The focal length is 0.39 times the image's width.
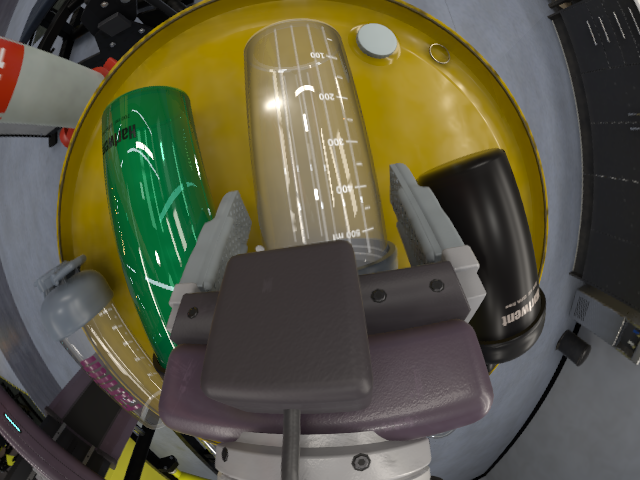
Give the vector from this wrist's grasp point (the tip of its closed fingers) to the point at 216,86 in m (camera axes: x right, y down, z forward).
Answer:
(-0.083, -0.099, 0.012)

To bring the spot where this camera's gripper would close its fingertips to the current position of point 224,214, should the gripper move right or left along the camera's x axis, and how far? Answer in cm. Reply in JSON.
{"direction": "left", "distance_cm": 5.1}

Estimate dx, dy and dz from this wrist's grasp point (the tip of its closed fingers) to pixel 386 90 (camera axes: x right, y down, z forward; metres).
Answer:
(0.059, -0.097, 0.023)

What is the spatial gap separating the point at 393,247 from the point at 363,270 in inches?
1.55

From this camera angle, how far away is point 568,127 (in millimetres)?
1031

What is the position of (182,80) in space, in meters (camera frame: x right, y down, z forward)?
(-0.119, -0.139, 0.162)

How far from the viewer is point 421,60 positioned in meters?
0.172

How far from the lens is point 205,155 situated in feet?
0.598

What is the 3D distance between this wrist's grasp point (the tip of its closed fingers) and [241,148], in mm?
80

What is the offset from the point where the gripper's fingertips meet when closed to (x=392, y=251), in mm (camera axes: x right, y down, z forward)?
(46, 36, -13)

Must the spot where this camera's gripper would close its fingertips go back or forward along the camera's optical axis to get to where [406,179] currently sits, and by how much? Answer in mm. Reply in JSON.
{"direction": "back", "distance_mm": 30}

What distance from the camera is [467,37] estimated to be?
34.54 inches

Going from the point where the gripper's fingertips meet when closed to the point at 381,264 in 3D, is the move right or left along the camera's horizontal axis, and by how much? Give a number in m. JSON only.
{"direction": "right", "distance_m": 0.035}

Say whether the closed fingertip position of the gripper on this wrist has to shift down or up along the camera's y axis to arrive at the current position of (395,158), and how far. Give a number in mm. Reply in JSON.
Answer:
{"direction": "up", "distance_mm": 39}

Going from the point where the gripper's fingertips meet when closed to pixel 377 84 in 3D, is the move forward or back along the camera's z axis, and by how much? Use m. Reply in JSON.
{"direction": "forward", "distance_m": 0.021}

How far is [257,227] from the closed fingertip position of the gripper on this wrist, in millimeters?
69

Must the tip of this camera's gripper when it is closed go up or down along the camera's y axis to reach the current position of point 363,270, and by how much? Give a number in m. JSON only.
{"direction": "down", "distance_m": 0.044}

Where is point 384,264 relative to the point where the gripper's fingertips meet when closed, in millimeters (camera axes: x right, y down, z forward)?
(37, 42, -27)
